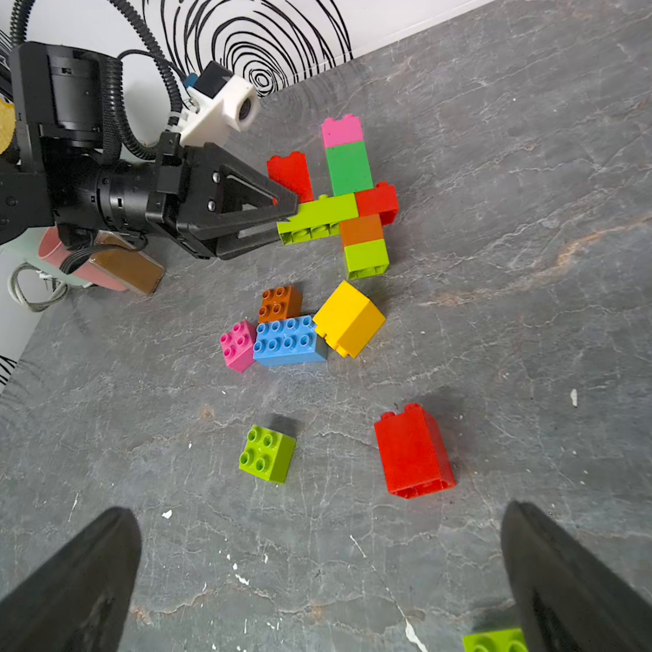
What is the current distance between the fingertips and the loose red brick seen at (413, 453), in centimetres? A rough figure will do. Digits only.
14
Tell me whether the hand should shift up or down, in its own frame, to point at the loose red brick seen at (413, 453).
down
